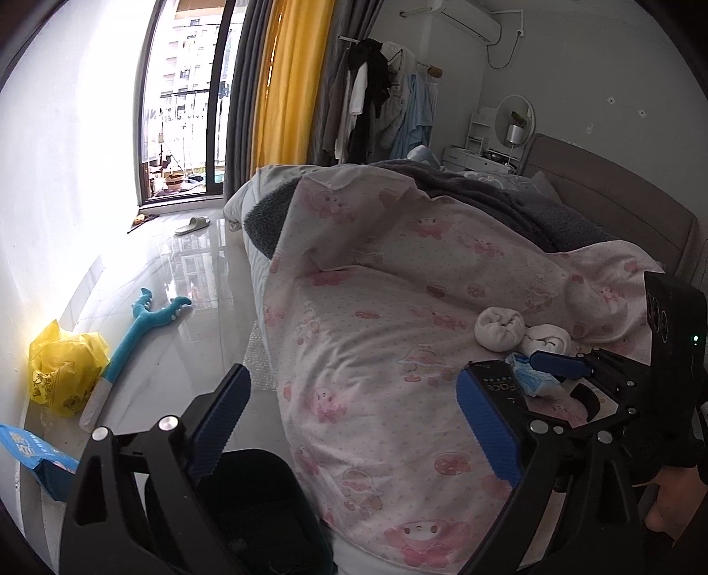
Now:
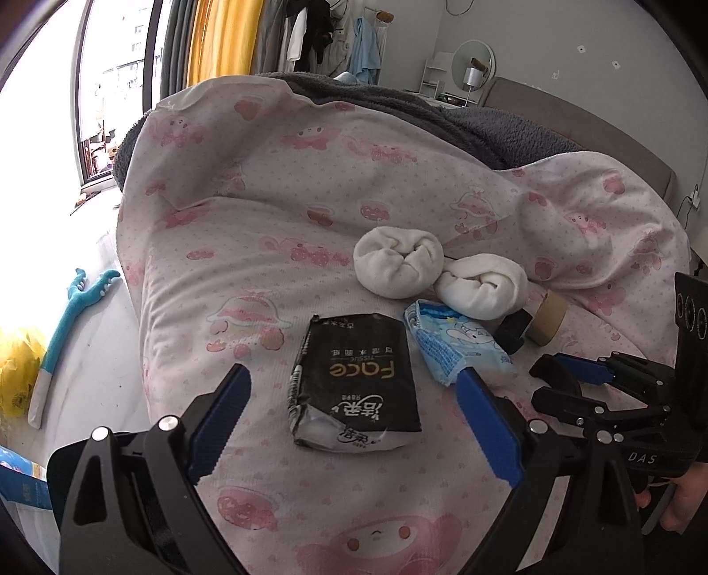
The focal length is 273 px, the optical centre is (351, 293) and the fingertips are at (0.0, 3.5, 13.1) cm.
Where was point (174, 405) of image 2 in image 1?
[390, 416]
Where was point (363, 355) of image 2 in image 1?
[499, 381]
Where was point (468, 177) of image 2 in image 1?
[535, 266]
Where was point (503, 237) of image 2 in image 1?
[554, 309]
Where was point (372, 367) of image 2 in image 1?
[505, 386]
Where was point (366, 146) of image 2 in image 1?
[470, 240]
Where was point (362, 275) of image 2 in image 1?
[481, 337]
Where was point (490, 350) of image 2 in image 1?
[551, 379]
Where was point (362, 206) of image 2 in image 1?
[468, 286]
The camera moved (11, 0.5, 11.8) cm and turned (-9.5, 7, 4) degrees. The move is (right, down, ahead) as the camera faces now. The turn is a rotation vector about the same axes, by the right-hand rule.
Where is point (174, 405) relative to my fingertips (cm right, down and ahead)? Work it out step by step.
Same point in image 1: (390, 416)
Lens distortion: too large to triangulate
Estimated depth ≈ 11.8 cm
Right of the camera ≈ -9.8 cm
Down from the camera ≈ 6.2 cm
From the fingertips = (right, down, depth) - fingertips = (-9.8, 6.2, 11.8) - (0.0, 3.5, 13.1) = (-9.8, 2.7, -1.3) cm
Would the fingertips close on that exact spot? no
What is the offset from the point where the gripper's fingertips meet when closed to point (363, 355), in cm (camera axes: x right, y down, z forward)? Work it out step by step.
Same point in image 1: (499, 381)
Lens distortion: too large to triangulate
Estimated depth ≈ 13.1 cm
Right of the camera = (x - centre x) · depth / focal length = (363 - 351) · 13.1 / 273 = 0.6 cm
Down from the camera = (y - centre y) · depth / focal length = (355 - 293) · 13.1 / 273 = 3.0 cm
From the fingertips = (right, down, depth) - fingertips = (0.6, 3.0, 13.1) - (0.0, 3.5, 13.1) = (0.6, -0.5, 0.0) cm
Would the fingertips close on that exact spot? yes
